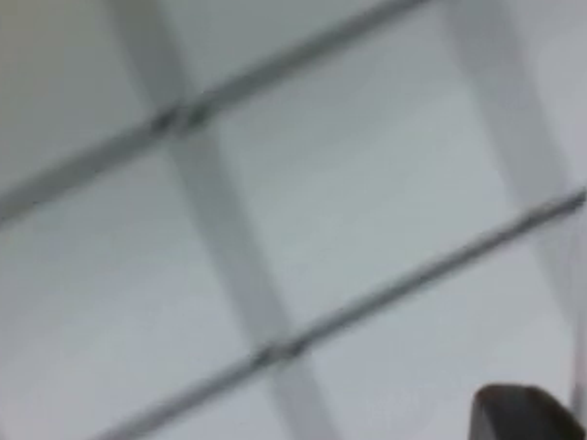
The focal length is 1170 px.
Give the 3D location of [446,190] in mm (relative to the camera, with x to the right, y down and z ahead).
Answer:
(24, -5, 188)

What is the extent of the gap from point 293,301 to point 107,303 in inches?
1.14

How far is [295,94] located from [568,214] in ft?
0.156

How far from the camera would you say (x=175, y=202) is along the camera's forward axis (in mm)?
182

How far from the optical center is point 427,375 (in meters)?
0.188

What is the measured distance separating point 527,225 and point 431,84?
2.7 cm

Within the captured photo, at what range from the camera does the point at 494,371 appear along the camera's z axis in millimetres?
190

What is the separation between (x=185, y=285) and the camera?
183 mm

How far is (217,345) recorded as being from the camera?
0.184 meters

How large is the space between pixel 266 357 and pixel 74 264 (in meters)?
0.033

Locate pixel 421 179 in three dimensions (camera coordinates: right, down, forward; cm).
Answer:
(2.0, -0.6, 18.7)

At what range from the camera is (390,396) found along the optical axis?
7.39 inches

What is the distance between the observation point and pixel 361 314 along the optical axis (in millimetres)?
187

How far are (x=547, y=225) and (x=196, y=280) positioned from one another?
0.056m

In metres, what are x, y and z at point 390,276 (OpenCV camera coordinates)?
(0.015, 0.009, 0.187)

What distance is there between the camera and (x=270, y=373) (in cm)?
18.5

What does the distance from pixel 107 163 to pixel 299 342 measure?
0.041 meters

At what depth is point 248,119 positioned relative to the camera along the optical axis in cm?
18.3
